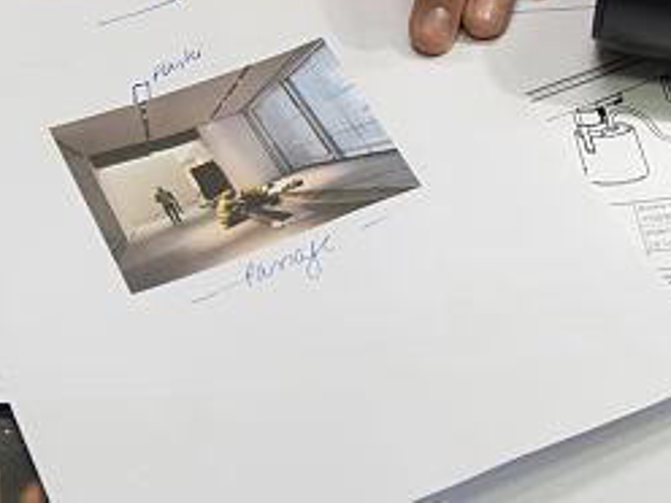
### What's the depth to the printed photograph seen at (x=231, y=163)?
Close to 0.712 m.

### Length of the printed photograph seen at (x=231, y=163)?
It's about 0.102 m long.

